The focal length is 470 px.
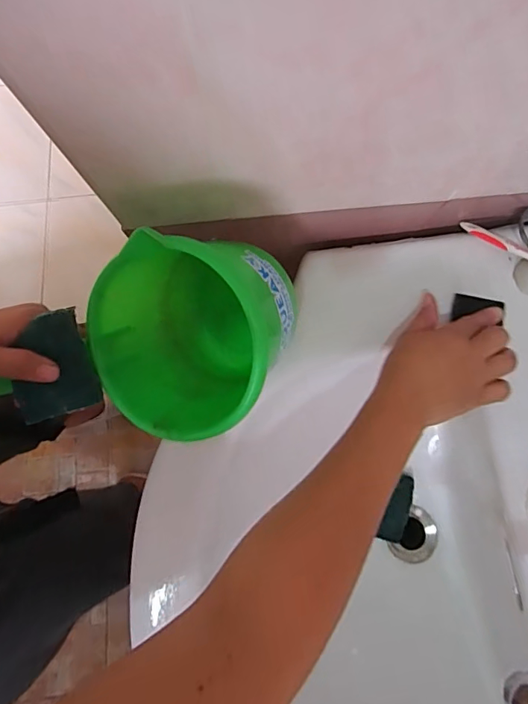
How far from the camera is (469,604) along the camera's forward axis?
0.589m

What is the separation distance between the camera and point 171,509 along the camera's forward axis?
1.655 feet

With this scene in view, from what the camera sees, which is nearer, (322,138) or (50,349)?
(322,138)

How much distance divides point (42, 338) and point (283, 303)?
17.8 cm

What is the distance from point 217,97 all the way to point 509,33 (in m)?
0.150

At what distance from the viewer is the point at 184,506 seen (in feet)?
1.661

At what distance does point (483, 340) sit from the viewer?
433 millimetres

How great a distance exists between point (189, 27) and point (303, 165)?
0.498 feet

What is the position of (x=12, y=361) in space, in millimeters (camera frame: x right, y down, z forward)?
(-183, -1, 358)

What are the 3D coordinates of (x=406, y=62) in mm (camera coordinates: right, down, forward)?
(74, -151, 216)

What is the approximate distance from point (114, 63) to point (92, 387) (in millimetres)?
233

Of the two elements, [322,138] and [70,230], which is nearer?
[322,138]

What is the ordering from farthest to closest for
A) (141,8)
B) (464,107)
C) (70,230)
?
1. (70,230)
2. (464,107)
3. (141,8)

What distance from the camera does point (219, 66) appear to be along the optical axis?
0.210 meters

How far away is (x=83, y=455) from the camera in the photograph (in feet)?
4.217

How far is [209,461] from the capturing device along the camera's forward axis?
1.700 ft

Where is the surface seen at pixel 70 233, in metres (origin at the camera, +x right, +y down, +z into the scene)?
(-0.544, -0.353, 1.296)

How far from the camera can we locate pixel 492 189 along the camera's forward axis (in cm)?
39.6

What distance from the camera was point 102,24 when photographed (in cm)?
18.0

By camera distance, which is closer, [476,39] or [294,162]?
[476,39]

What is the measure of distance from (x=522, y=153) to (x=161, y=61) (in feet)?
0.903

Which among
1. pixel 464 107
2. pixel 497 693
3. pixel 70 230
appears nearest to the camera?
pixel 464 107

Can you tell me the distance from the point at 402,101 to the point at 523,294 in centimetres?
29.8
